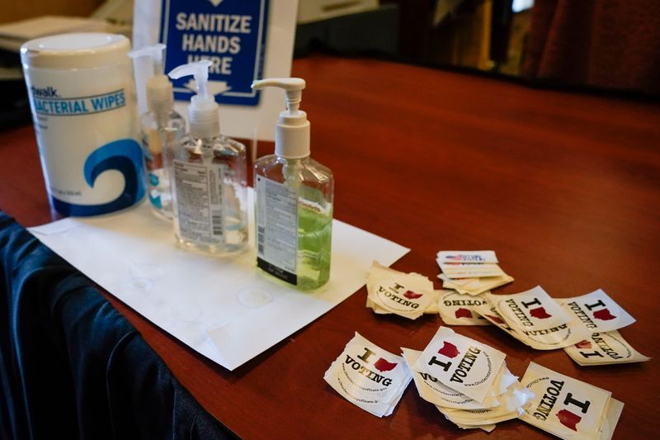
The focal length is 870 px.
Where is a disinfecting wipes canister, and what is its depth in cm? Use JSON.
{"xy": [85, 120], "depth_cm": 84.9}
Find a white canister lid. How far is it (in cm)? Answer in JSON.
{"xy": [75, 50], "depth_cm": 82.3}
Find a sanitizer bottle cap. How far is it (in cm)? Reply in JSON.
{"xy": [289, 119], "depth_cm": 71.9}
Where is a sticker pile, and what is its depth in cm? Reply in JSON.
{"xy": [466, 381], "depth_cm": 67.6}
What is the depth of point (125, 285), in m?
0.791
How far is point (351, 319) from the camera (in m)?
0.756
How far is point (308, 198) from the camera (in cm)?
75.5
